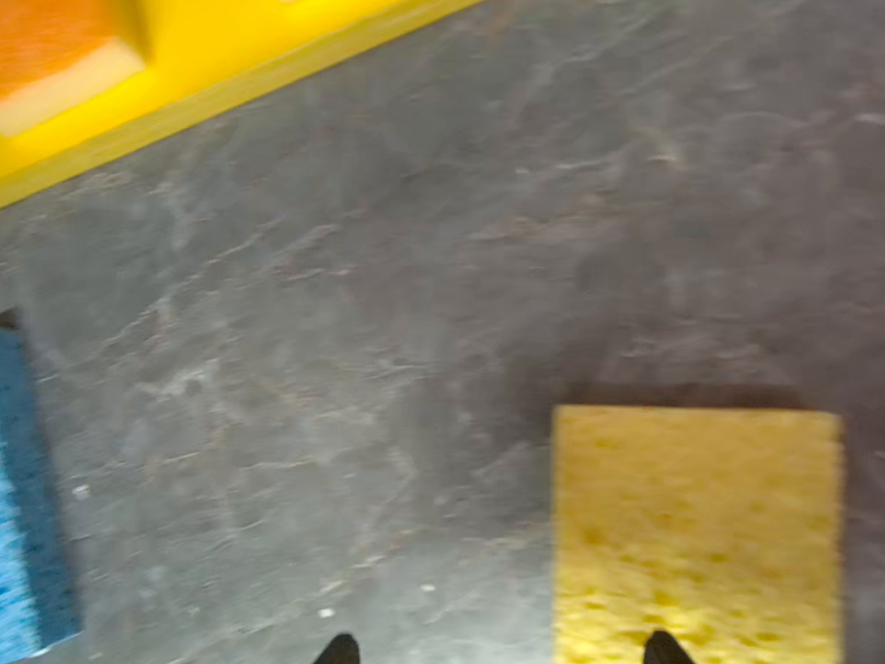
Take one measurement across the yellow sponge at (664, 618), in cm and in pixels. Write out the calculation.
True size ~ 7.4 cm
Opposite edges: (554, 618), (839, 618)
Size in pixels = 839 - 554 = 285 px
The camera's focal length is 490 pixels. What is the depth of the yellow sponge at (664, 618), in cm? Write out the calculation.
Distance = focal length * true size / size in pixels = 490 * 7.4 / 285 = 12.7 cm
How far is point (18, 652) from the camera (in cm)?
17.8
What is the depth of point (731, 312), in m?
0.151
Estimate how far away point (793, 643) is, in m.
0.126
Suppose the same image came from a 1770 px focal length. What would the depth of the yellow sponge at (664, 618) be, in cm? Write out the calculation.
Distance = focal length * true size / size in pixels = 1770 * 7.4 / 285 = 46.0 cm
